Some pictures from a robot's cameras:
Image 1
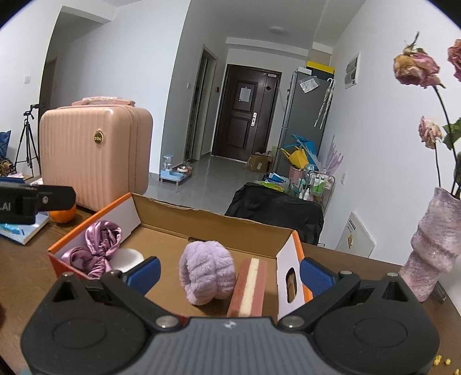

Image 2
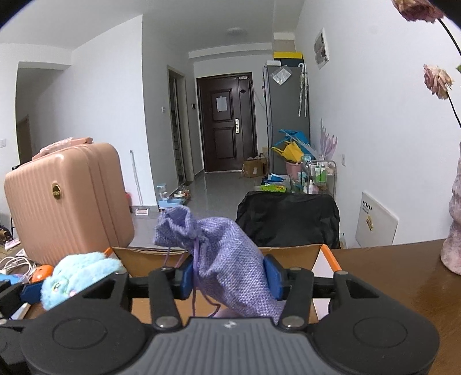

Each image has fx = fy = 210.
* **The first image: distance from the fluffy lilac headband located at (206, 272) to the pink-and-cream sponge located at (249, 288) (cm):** 5.1
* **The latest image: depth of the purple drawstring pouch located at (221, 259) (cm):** 12.2
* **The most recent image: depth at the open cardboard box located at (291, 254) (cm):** 28.5
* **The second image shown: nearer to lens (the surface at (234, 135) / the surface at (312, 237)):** surface at (312, 237)
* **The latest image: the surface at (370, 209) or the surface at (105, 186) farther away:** surface at (370, 209)
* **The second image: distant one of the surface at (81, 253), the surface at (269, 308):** surface at (81, 253)
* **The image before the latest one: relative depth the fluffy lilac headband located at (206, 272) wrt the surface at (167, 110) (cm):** -222.8
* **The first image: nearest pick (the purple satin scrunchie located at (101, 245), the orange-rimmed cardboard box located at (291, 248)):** purple satin scrunchie
